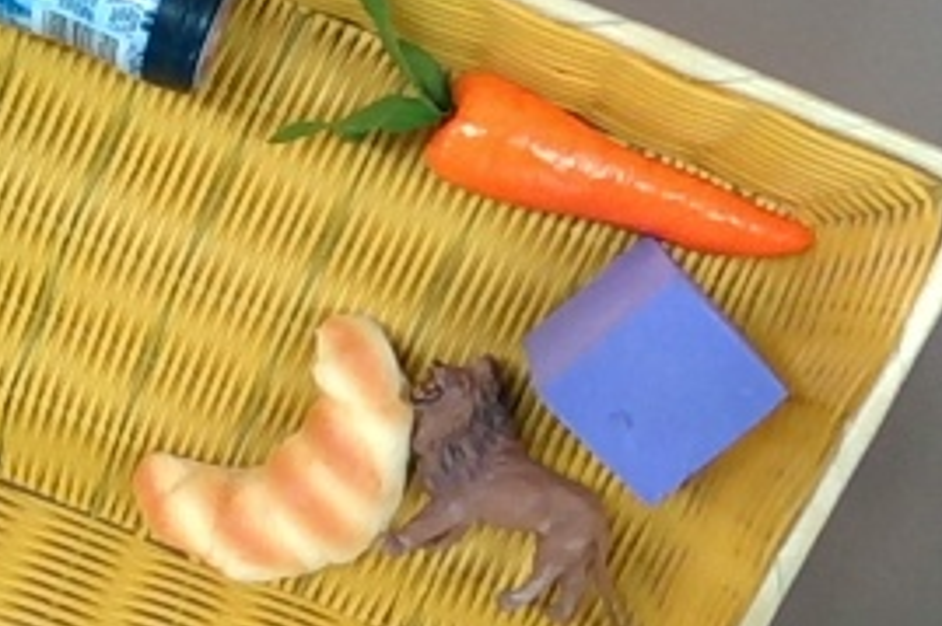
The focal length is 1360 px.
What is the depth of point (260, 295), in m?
0.512
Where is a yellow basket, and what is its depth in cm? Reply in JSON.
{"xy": [8, 264], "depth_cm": 51.5}
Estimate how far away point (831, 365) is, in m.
0.472
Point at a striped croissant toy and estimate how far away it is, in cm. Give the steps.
Location: (288, 515)
Opposite edges: (190, 553), (402, 392)
Size in the image = √((402 − 190)² + (553 − 392)²) = 266 px
Real size ≈ 10.0 cm
Depth = focal length × real size / size in the image = 1360 × 10.0 / 266 = 51.1 cm
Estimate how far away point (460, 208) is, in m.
0.500
